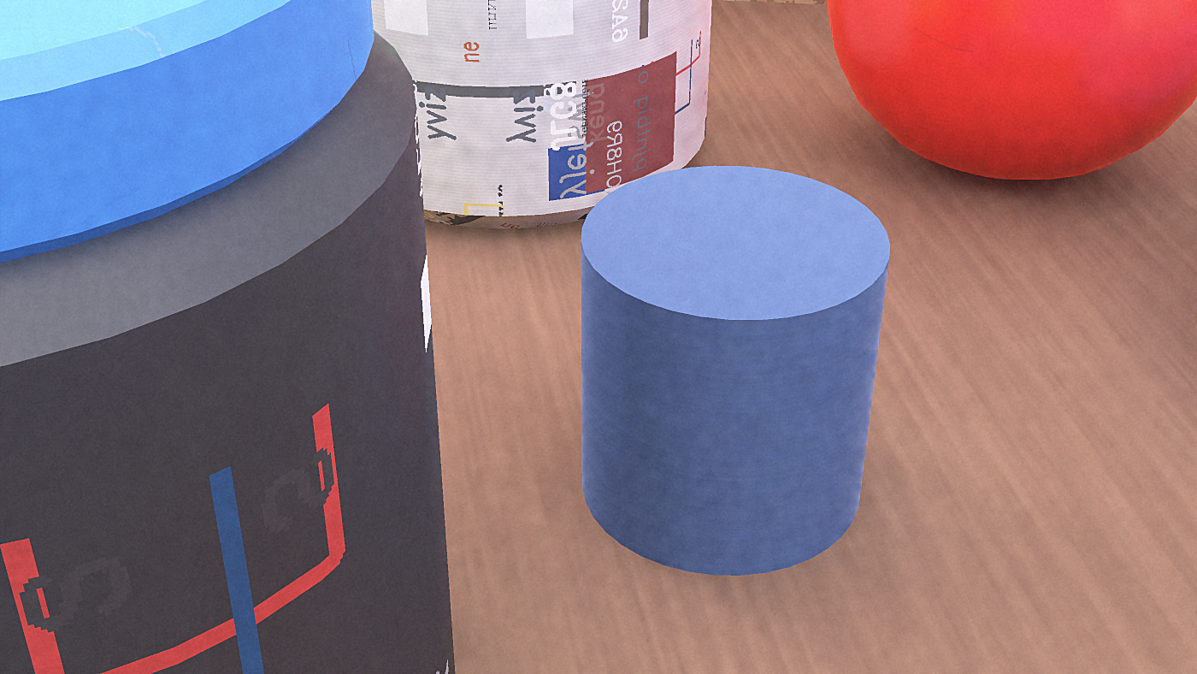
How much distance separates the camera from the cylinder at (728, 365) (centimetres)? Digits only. 19.1
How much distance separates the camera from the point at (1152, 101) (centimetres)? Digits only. 27.3
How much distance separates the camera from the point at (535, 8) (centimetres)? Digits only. 25.9
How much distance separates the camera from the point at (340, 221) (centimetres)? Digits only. 12.6
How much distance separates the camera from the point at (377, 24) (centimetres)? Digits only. 26.6
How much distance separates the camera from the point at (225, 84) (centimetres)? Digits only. 11.5
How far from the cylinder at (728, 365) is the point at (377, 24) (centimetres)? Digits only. 10.9
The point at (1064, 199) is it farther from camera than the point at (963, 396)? Yes
